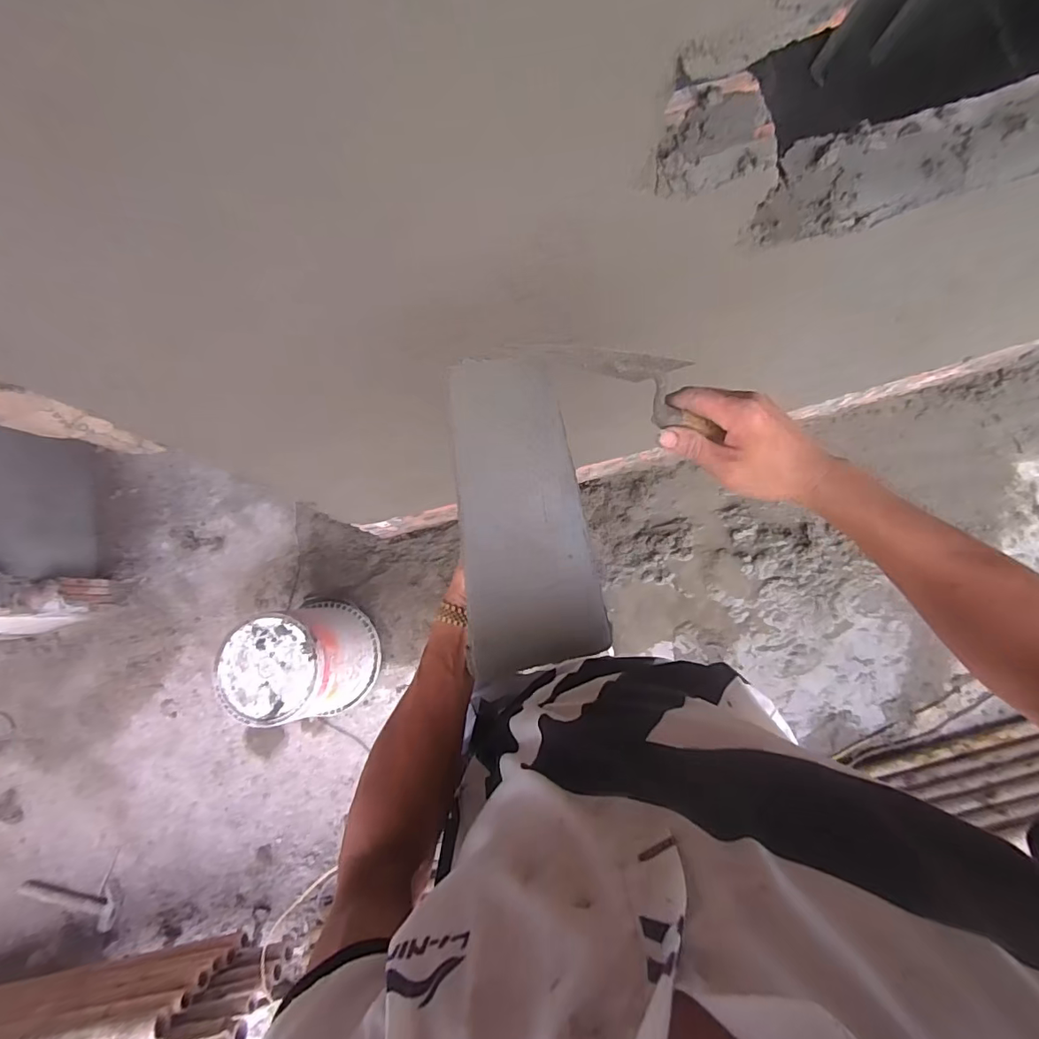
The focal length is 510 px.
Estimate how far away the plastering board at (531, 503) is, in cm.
46.5
